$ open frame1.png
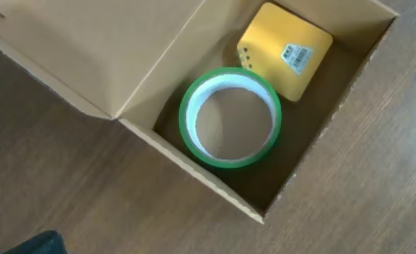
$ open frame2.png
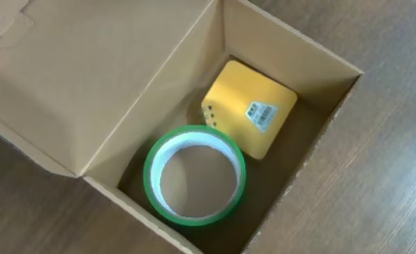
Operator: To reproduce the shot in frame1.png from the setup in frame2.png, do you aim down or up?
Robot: Down.
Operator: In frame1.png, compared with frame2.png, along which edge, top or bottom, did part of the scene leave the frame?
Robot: Top.
